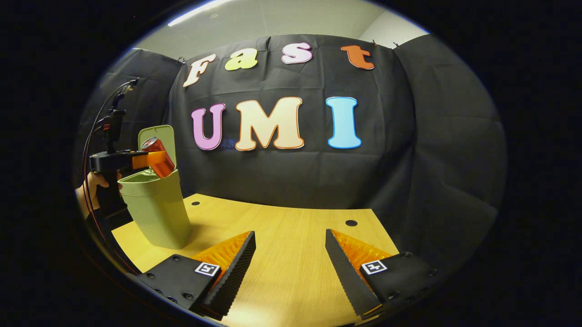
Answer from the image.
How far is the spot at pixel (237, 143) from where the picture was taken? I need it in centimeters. 75.3cm.
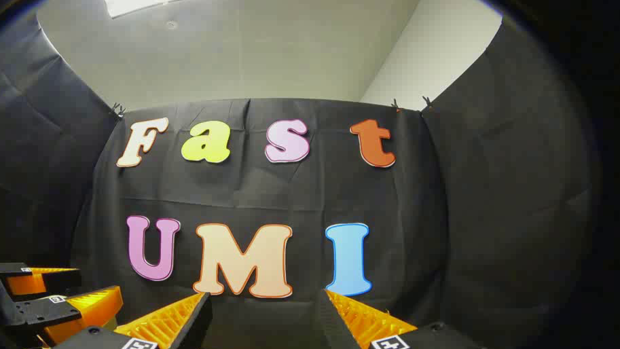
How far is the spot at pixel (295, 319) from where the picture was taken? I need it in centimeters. 59.7cm.
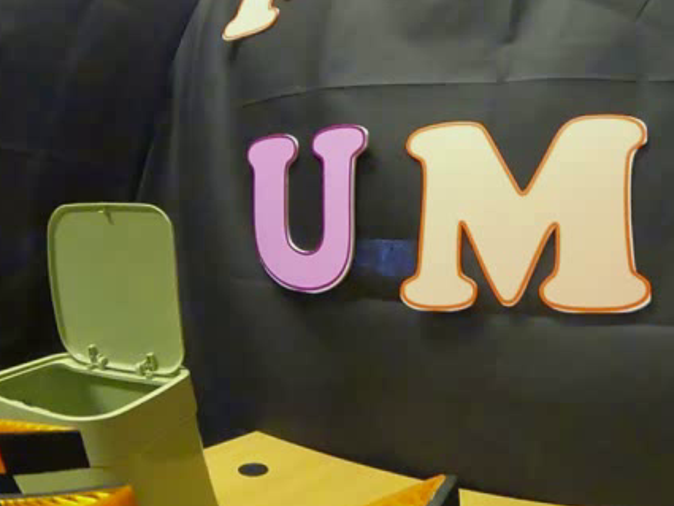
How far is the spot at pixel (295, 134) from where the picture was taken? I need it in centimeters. 94.2cm.
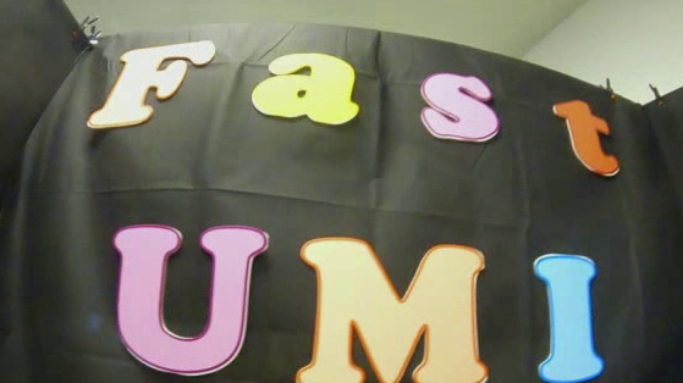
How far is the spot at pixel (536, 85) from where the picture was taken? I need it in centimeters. 90.2cm.
